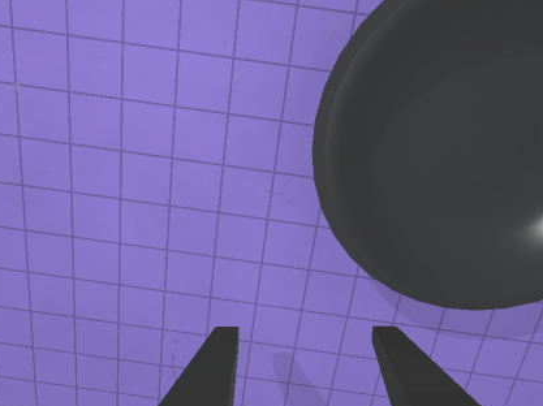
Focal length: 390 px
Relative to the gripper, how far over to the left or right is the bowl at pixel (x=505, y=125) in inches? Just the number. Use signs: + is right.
+2.1

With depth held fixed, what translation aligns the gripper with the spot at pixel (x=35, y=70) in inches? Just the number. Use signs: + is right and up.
[-2.9, +2.6]

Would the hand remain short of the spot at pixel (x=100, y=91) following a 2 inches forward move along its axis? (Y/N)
N

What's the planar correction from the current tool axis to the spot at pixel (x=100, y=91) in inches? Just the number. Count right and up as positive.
[-2.2, +2.4]

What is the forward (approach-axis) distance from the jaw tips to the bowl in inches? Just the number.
0.6

